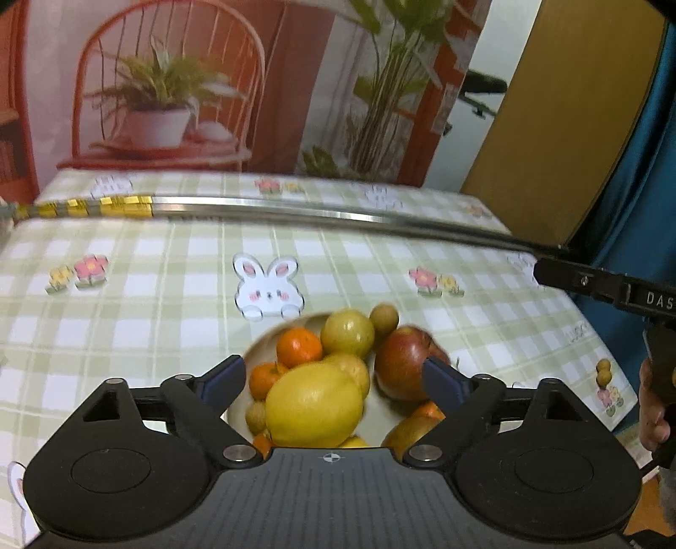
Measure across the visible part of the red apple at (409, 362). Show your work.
Actual size ≈ 6.1 cm
Endpoints: (389, 397), (427, 332)
Apparent size = √((427 - 389)² + (397 - 332)²) = 75 px
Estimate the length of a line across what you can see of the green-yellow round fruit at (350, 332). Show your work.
Actual size ≈ 4.3 cm
Endpoints: (322, 329), (374, 335)
Apparent size = √((374 - 322)² + (335 - 329)²) = 52 px
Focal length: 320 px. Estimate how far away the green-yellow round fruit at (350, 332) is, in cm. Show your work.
Depth = focal length · actual size / apparent size = 320 · 4.3 / 52 = 26.5 cm
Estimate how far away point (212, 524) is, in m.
0.038
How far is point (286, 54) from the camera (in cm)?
50.8
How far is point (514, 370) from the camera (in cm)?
32.0
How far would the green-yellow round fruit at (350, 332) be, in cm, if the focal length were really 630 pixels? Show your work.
Depth = focal length · actual size / apparent size = 630 · 4.3 / 52 = 52.1 cm
